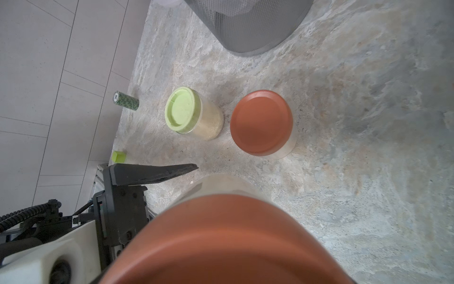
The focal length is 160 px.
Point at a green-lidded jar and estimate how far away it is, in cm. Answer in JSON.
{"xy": [194, 117], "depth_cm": 28.6}
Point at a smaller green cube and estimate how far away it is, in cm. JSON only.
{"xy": [119, 156], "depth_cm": 56.4}
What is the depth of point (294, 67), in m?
0.304
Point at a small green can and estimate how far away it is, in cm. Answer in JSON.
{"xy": [123, 99], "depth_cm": 52.2}
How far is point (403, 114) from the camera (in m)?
0.222
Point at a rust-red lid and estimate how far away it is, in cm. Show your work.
Pixel: (262, 118)
Opposite edges: (239, 101), (283, 145)
Size in pixels = sqrt((283 - 239)^2 + (145 - 101)^2) = 62 px
Real size: about 8.4 cm
Distance from the camera = focal length * real size / size in pixels = 160 * 8.4 / 62 = 21.7 cm
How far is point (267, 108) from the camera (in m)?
0.209
